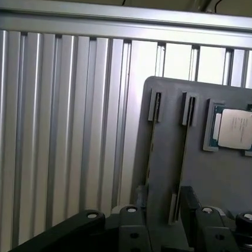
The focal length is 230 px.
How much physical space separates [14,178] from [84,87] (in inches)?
5.30

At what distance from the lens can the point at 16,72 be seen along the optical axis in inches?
10.87

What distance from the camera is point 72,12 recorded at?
0.267 m

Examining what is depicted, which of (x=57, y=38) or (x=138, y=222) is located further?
(x=57, y=38)

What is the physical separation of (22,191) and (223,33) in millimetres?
298

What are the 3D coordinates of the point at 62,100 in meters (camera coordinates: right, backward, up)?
(-0.073, -0.274, 0.030)

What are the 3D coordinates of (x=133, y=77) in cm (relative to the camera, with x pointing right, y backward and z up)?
(0.9, -26.8, 5.6)

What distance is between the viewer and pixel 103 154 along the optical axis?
0.275 m

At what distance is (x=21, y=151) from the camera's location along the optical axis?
28.3 centimetres

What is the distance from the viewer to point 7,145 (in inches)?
11.04

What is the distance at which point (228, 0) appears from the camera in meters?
1.016

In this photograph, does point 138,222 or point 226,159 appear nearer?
point 138,222

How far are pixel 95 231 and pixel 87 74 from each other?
0.674ft

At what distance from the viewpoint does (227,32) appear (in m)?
0.259

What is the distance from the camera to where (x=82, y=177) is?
27.7cm

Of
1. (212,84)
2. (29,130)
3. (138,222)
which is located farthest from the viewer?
(29,130)

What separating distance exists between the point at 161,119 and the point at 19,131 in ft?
0.549
